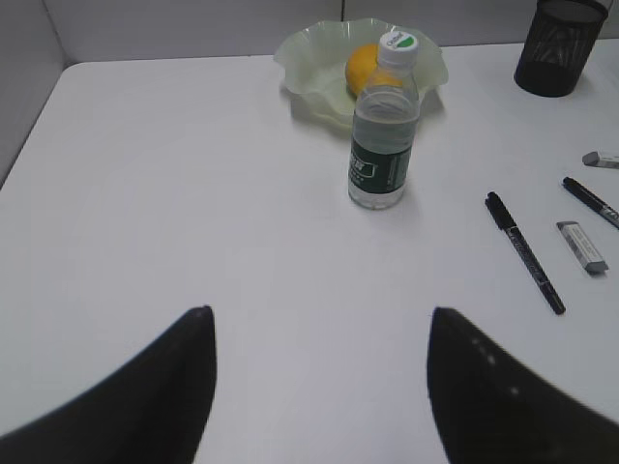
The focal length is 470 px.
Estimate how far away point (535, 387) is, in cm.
8.2
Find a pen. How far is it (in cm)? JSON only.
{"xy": [504, 219], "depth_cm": 46.5}
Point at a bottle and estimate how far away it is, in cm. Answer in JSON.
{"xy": [388, 101], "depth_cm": 38.8}
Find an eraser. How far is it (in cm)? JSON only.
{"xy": [573, 232], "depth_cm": 45.2}
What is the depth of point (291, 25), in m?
0.681
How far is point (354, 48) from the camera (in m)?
0.663
